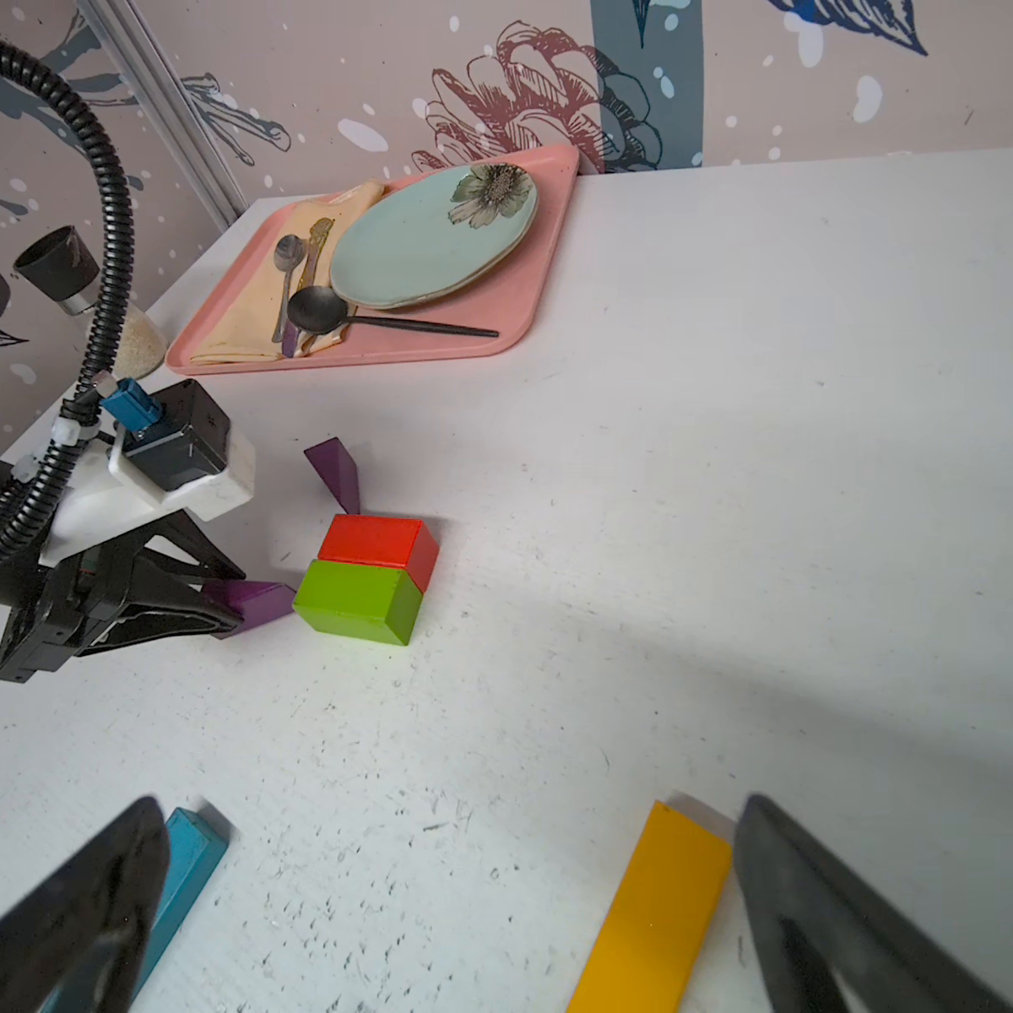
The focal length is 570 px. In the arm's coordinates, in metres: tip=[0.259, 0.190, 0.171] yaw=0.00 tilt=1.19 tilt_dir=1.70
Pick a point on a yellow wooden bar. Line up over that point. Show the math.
Yellow wooden bar: pixel (652, 913)
Spot straight below the gripper: (582, 933)
Error right in the picture ≈ 0.027 m
Error up in the picture ≈ 0.003 m
Picture right, in the arm's axes = (cos(yaw), sin(yaw)) = (cos(0.00), sin(0.00)) = (1.000, 0.000)
Picture up, in the arm's axes = (-sin(yaw), cos(yaw)) = (0.000, 1.000)
Move = error right * picture right + error up * picture up = 0.027 * (1.000, 0.000) + 0.003 * (0.000, 1.000) = (0.027, 0.003) m
New position = tip + move = (0.259, 0.190) + (0.027, 0.003) = (0.286, 0.193) m
Length of the move = sqrt(0.027^2 + 0.003^2) = 0.027 m
Lined up already (within 0.02 m)? 0.027 >= 0.02, so no
